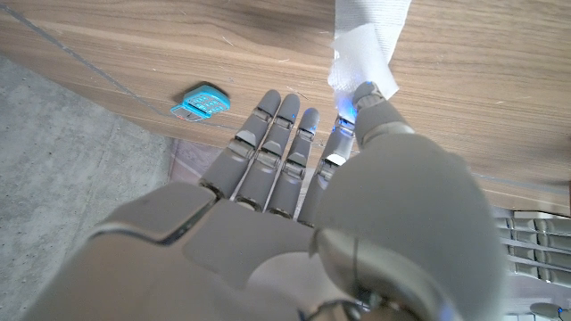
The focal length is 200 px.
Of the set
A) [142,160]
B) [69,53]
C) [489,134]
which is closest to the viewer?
[489,134]

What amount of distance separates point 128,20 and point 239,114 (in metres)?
0.205

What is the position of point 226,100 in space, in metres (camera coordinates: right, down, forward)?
(-0.103, -0.101, 0.324)

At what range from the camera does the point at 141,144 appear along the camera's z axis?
751 millimetres

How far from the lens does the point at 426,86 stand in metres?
0.211

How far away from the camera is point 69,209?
21.74 inches

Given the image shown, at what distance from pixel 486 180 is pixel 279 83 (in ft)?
1.655

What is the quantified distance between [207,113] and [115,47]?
0.475 ft

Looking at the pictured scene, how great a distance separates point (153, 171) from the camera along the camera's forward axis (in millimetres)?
825

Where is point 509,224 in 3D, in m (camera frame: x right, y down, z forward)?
(0.708, 0.168, 0.636)

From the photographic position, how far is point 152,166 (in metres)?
0.816

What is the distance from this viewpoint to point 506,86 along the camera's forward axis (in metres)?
0.187

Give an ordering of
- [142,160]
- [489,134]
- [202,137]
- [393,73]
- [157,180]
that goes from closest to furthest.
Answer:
[393,73] → [489,134] → [202,137] → [142,160] → [157,180]

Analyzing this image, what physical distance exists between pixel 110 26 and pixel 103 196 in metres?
0.610

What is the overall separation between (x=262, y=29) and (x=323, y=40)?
0.059 meters

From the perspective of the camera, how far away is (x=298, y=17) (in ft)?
0.554

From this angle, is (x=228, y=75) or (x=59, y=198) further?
(x=59, y=198)

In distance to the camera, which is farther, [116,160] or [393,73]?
[116,160]

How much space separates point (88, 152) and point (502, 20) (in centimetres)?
85.2

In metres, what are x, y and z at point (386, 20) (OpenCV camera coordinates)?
(0.075, -0.105, 0.153)

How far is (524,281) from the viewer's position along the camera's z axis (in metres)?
0.604

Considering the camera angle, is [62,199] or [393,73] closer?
[393,73]

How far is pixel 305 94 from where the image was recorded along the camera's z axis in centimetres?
27.6
